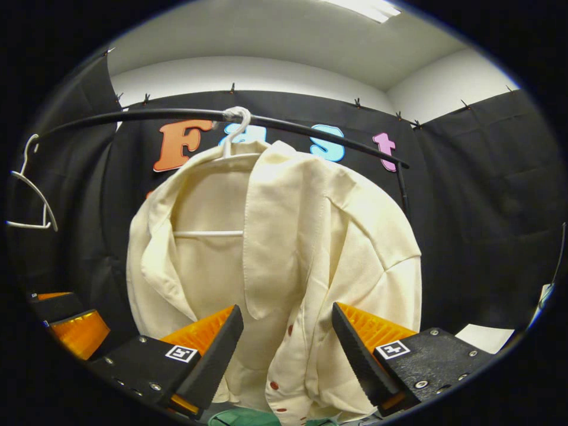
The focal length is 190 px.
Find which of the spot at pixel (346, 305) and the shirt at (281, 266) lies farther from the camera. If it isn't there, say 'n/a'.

I'd go with the shirt at (281, 266).

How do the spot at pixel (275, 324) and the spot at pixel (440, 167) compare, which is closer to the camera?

The spot at pixel (275, 324) is nearer the lens.

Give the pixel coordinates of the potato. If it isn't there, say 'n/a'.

n/a

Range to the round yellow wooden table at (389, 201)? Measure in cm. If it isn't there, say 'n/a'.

n/a

